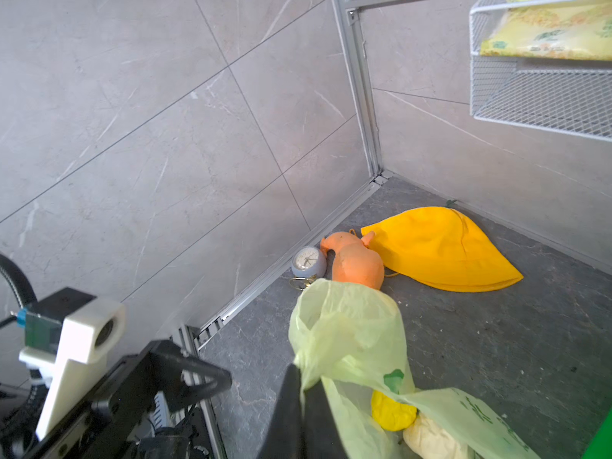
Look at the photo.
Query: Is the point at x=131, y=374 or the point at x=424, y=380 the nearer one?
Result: The point at x=424, y=380
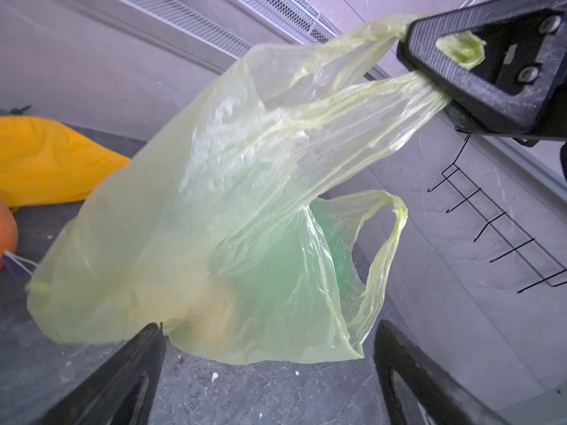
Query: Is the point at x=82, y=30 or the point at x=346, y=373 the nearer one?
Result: The point at x=82, y=30
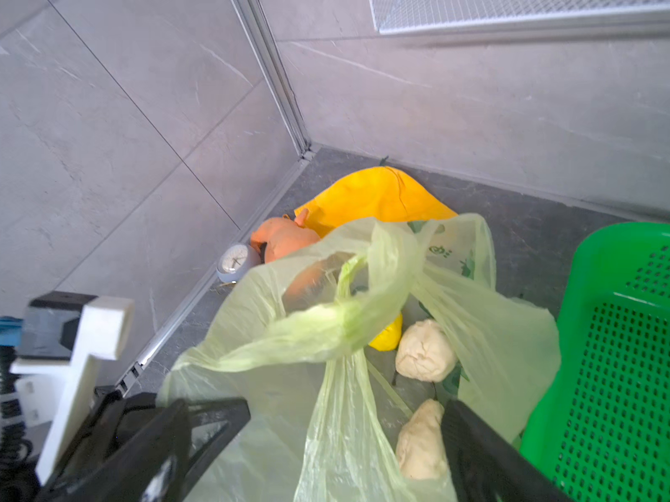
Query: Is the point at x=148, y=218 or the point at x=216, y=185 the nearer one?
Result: The point at x=148, y=218
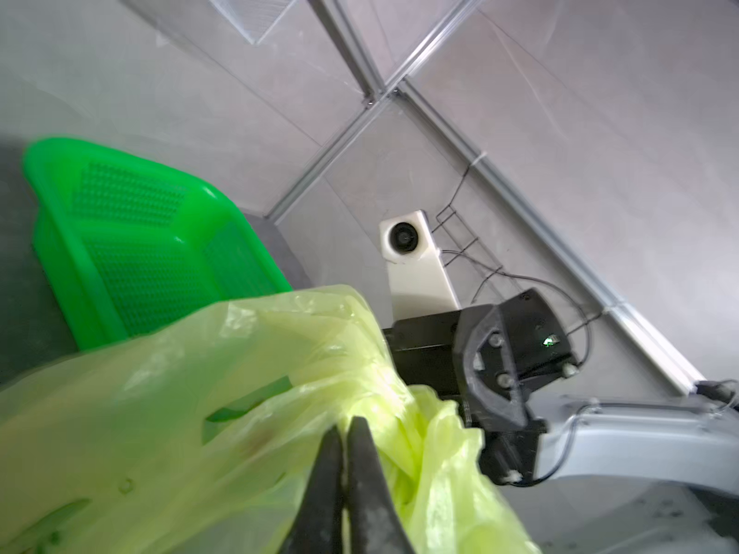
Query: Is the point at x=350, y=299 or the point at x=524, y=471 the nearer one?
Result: The point at x=350, y=299
